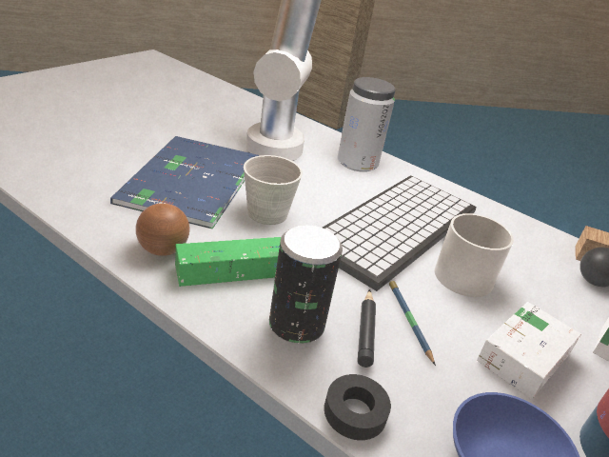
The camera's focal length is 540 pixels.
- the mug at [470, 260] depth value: 69.2 centimetres
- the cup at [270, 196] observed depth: 75.6 centimetres
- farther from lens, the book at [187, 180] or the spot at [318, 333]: the book at [187, 180]
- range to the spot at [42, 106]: 100.9 centimetres
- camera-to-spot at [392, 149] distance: 262.6 centimetres
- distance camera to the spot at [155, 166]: 86.5 centimetres
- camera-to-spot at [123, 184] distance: 82.9 centimetres
